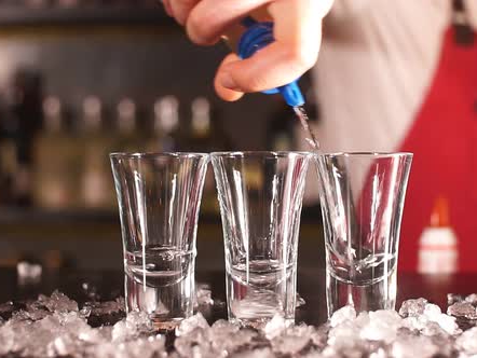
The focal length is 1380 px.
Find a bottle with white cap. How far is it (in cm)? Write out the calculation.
Location: (438, 243)
Edge pixels: (436, 273), (441, 196)
Apparent size = sqrt((441 - 436)^2 + (273 - 196)^2) = 77 px
Physical size: about 7.7 cm
Distance = focal length * physical size / apparent size = 1380 * 7.7 / 77 = 138.0 cm
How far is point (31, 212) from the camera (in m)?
2.014
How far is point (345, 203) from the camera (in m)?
0.961
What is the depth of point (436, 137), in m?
1.659
